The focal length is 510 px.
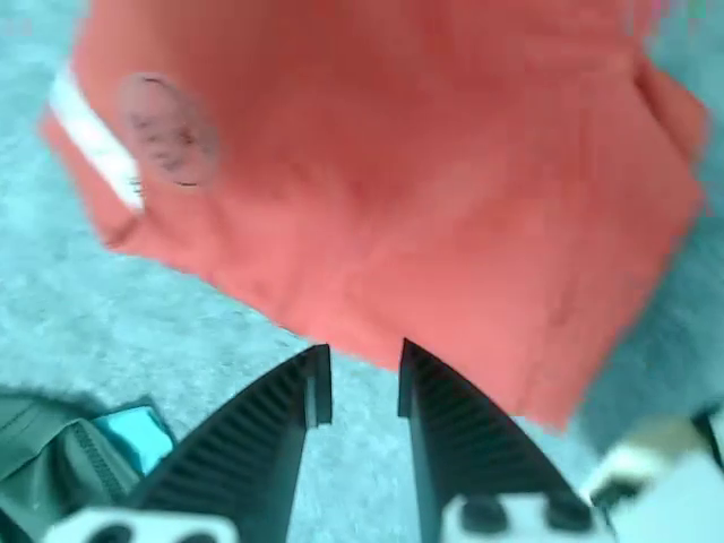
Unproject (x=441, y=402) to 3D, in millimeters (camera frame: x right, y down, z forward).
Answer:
(17, 27, 107)

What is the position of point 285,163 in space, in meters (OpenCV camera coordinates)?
(-0.027, -0.039, 0.183)

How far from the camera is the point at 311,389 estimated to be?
0.120 meters

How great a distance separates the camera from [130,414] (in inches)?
8.72

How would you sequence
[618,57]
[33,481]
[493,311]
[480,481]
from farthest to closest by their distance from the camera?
[33,481] → [493,311] → [618,57] → [480,481]

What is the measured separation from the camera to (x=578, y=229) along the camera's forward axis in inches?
7.10

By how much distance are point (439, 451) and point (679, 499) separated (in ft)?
0.504

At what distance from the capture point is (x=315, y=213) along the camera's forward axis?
0.187 m

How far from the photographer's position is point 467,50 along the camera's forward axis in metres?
0.167

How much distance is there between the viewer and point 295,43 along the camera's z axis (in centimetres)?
17.1

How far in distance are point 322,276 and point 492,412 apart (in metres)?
0.107

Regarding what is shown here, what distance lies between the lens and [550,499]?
0.252 ft

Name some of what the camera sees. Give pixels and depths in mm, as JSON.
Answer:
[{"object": "white collar strip", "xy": [96, 140], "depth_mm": 189}]

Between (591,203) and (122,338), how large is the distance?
0.191 meters

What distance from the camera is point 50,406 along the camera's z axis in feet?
0.736

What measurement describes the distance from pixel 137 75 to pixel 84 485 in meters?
0.172

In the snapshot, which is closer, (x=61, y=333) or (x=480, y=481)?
(x=480, y=481)

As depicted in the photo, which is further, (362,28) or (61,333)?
(61,333)
